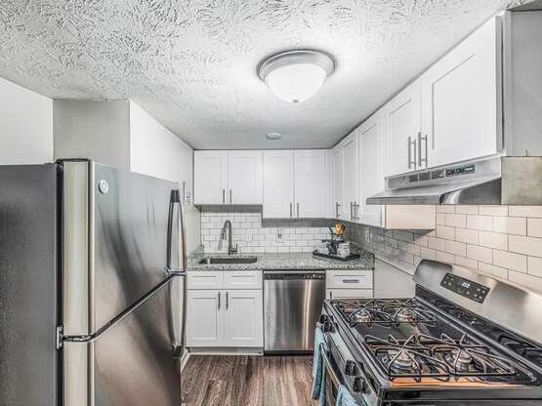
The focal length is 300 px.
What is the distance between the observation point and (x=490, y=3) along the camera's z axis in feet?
3.29

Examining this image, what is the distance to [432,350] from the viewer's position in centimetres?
124

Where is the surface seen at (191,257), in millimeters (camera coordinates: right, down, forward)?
(-891, 605, 3312)

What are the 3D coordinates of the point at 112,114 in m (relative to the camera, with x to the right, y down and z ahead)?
(-1.00, -0.56, 1.83)

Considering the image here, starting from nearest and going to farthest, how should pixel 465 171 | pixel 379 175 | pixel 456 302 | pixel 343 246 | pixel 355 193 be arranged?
pixel 465 171
pixel 456 302
pixel 379 175
pixel 355 193
pixel 343 246

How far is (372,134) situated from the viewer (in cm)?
229

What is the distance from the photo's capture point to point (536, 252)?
49.3 inches

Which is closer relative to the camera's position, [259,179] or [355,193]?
[355,193]

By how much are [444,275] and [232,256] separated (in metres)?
2.37

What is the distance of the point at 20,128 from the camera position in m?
1.55

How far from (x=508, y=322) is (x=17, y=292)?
1.75 meters

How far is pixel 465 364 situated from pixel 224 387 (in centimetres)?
201

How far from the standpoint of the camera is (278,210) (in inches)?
141

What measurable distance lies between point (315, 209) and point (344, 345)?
2.25 metres

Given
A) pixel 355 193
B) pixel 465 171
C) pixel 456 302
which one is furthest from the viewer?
pixel 355 193

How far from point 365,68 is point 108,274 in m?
1.43

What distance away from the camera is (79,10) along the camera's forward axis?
96 centimetres

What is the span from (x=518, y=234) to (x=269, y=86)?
4.26 ft

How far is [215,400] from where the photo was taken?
7.73ft

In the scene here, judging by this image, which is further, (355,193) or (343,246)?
(343,246)

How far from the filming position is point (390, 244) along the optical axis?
266cm

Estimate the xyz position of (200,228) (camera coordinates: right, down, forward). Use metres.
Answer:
(-0.89, 0.33, 3.74)

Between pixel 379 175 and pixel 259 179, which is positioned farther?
pixel 259 179
